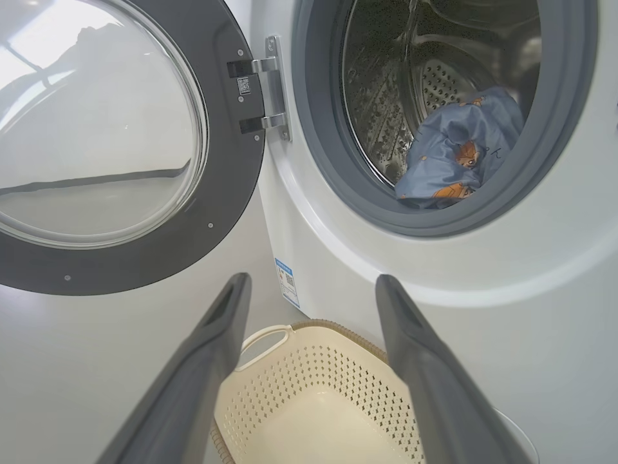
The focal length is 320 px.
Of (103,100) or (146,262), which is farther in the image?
(146,262)

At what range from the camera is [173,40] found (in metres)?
0.39

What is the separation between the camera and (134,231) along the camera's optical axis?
44.4cm

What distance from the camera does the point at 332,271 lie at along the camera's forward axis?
515 mm

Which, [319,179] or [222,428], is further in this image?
[319,179]

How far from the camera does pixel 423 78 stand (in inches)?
27.28

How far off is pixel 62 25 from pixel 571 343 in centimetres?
57.4

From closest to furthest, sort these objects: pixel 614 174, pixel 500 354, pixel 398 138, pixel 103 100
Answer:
1. pixel 614 174
2. pixel 500 354
3. pixel 103 100
4. pixel 398 138

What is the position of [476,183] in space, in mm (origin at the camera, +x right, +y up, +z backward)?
(195, 56, -378)

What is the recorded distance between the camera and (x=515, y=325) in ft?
0.96

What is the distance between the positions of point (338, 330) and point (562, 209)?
1.070 ft

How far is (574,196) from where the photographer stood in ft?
0.79

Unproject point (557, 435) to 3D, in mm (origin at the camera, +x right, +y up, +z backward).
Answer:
(249, -203, -296)

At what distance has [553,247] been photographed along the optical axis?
0.850 feet

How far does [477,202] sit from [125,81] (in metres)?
0.41

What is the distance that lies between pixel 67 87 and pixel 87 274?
9.64 inches

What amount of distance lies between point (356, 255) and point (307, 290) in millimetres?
179

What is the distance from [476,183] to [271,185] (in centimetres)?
32.7

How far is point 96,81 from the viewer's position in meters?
0.36

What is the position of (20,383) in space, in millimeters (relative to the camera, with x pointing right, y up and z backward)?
(-587, -305, -587)

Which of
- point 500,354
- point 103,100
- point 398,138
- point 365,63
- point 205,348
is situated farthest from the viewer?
point 398,138

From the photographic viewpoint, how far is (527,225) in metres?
0.28

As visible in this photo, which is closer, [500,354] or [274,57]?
[500,354]
